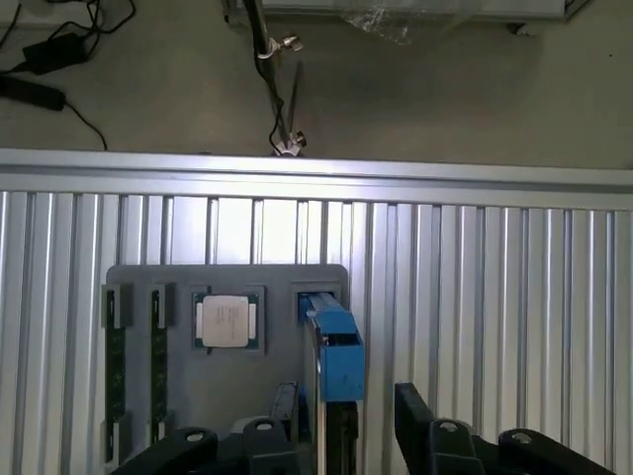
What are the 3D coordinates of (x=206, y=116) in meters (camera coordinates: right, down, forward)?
(-0.339, -0.389, 1.201)

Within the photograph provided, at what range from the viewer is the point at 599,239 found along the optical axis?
1.149ft

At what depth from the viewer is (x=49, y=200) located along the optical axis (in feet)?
1.103

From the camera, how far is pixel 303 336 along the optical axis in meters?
0.329

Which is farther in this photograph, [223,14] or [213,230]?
[223,14]

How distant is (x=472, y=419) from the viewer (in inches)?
13.32

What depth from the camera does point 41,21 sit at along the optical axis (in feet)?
3.802

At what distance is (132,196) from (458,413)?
0.342 meters

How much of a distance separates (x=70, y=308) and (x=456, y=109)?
1224 millimetres

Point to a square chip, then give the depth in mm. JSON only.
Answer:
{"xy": [226, 321], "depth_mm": 314}

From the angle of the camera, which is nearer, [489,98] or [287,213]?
[287,213]

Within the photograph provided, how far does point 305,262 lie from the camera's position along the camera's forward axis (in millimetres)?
340

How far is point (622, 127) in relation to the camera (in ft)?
4.112

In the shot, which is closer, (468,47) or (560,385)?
(560,385)

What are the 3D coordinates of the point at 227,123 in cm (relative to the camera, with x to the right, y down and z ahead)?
(-27.2, -36.8, 120.3)

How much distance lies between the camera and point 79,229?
1.107 ft

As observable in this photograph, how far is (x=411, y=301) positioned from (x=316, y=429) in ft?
0.597

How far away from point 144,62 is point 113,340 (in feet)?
3.799
